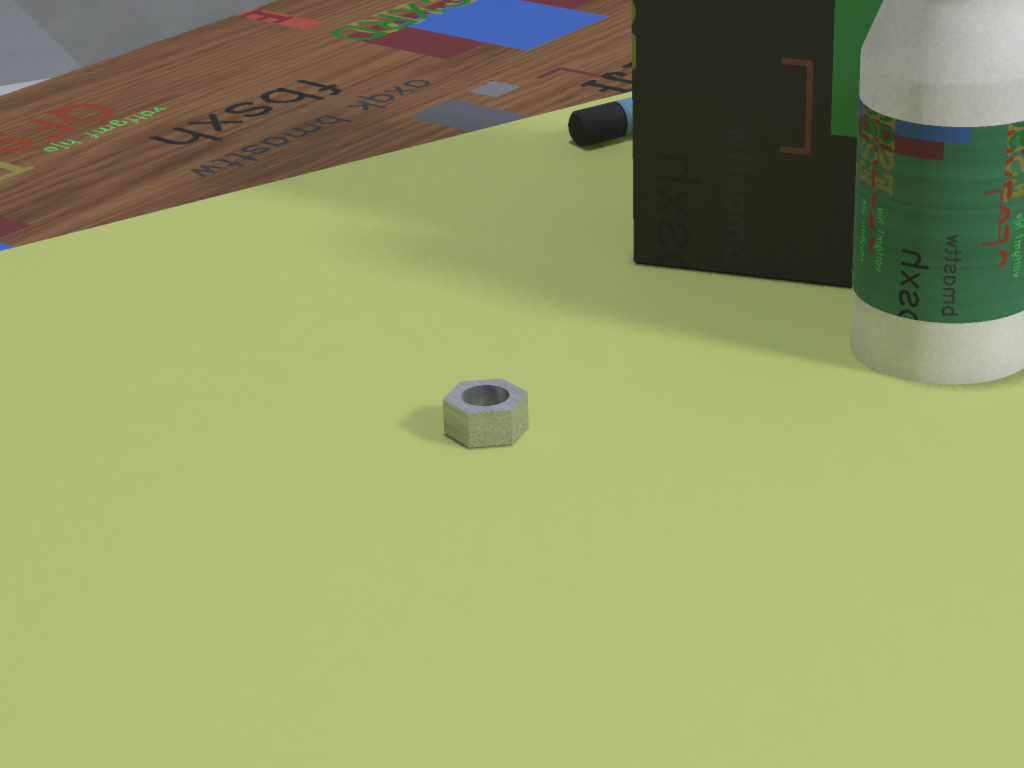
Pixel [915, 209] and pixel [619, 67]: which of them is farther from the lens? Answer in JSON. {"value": "pixel [619, 67]"}
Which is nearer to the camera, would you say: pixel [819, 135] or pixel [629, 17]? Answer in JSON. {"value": "pixel [819, 135]"}
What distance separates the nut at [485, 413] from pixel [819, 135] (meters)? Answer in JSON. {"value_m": 0.120}
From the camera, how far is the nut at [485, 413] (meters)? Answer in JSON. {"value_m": 0.476}
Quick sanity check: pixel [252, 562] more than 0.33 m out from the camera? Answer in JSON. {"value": true}
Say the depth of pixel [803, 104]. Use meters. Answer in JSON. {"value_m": 0.535}
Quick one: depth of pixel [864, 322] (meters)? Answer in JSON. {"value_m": 0.508}
